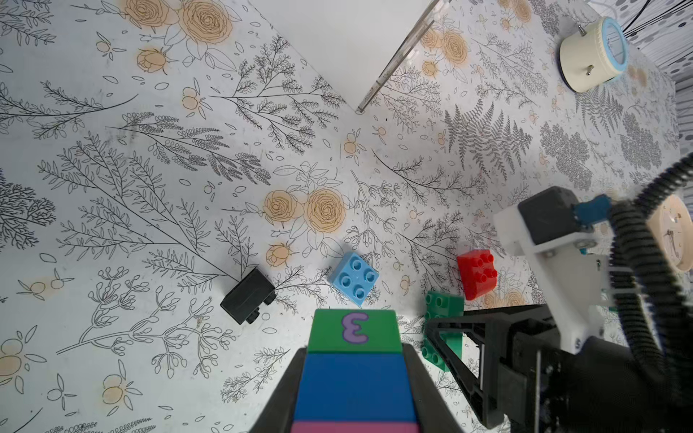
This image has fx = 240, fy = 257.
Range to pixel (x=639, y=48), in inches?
20.4 inches.
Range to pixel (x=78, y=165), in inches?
6.6 inches.
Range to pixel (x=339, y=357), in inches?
3.0 inches.
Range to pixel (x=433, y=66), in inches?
11.6 inches.
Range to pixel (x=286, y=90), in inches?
8.9 inches.
